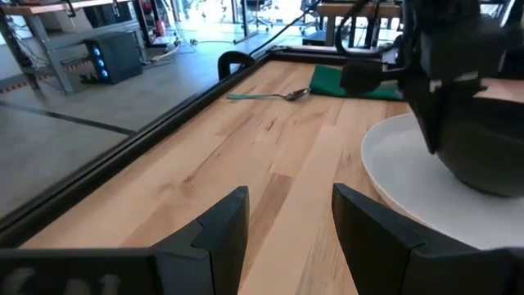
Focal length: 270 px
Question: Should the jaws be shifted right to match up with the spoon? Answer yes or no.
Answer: Yes

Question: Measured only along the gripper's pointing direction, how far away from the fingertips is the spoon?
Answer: About 44.0 cm

